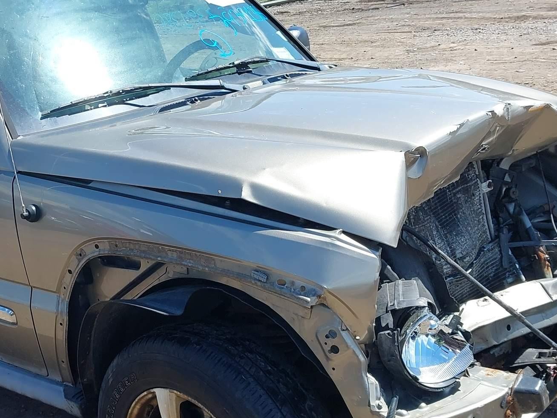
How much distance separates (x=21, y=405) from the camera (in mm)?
4368

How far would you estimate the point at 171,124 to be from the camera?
3.18 meters

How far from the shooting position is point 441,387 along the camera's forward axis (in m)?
2.63

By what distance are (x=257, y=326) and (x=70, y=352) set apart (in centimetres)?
77

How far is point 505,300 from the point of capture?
10.2 feet

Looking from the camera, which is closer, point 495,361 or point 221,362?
point 221,362

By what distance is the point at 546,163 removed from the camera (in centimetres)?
399

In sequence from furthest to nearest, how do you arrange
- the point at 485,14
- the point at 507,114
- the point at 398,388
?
1. the point at 485,14
2. the point at 507,114
3. the point at 398,388

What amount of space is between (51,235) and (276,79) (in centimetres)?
143

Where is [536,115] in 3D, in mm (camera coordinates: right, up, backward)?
(952, 344, -3385)

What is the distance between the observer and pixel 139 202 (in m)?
2.82

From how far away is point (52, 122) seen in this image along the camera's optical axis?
3.29m

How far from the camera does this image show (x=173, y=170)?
2763 mm

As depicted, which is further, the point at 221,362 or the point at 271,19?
the point at 271,19

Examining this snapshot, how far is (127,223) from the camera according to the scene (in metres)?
2.81

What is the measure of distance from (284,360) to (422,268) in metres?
0.66

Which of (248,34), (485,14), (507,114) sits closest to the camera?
(507,114)

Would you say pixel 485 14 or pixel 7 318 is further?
pixel 485 14

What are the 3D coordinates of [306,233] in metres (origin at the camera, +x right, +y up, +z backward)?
(0.08, -0.07, -2.53)

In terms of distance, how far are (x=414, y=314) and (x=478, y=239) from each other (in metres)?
0.89

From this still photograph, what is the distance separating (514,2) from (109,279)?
1985 cm

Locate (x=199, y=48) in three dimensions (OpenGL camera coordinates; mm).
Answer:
(-366, 732, -3978)

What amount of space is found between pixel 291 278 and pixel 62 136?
3.87 ft
